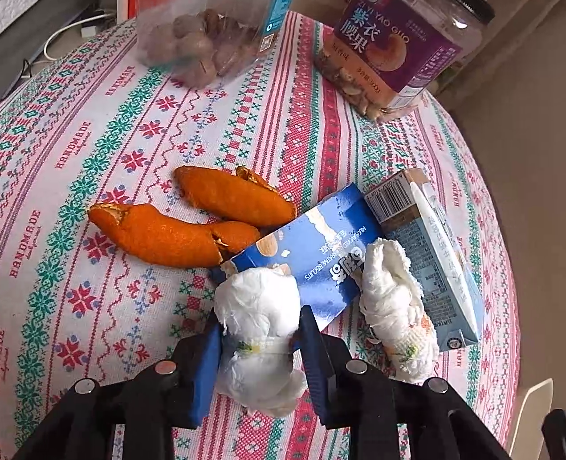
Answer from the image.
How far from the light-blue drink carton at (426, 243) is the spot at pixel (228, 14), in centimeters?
18.8 cm
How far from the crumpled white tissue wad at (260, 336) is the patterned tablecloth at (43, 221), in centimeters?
13.4 cm
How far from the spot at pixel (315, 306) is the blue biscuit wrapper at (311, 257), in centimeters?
2.5 cm
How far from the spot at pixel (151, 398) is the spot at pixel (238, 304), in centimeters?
4.8 cm
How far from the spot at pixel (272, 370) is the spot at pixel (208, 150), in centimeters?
13.1 cm
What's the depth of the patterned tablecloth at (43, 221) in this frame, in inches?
4.3 in
